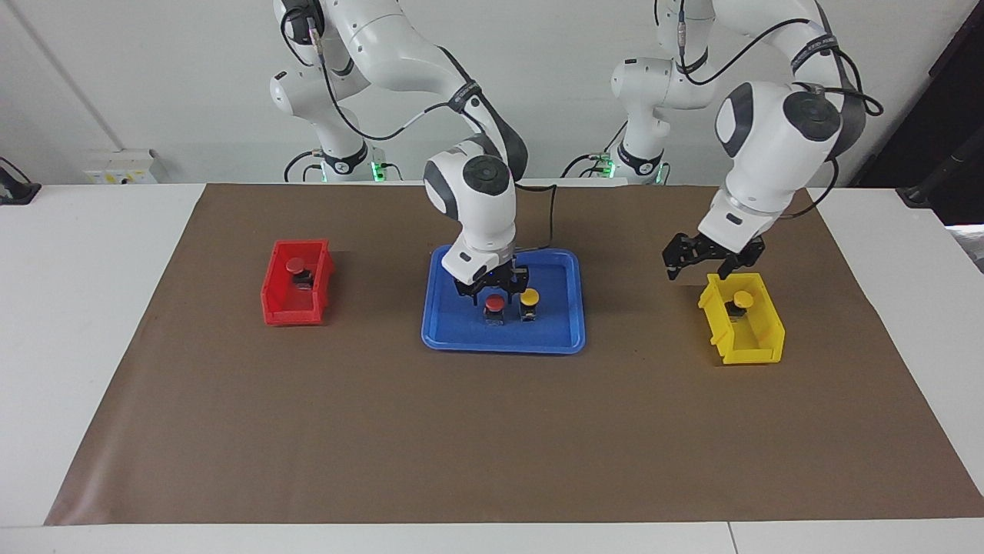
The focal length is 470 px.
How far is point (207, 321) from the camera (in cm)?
99.4
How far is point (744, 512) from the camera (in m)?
0.80
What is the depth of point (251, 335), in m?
0.98
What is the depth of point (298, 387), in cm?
91.5
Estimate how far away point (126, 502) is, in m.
0.79
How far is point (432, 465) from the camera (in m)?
0.84
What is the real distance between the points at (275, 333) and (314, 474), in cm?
30.8
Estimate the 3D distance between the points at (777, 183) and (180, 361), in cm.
108.0
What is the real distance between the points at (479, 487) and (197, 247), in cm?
84.9
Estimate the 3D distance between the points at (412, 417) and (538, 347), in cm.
28.0
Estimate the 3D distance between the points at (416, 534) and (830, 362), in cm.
87.8
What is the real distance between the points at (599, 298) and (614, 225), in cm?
22.7
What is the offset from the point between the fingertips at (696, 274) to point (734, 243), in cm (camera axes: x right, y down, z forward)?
-3.4, -4.1, -19.7
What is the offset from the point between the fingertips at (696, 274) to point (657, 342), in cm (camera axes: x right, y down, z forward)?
-1.8, 14.0, 14.8
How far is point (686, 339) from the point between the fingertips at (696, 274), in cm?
20.7
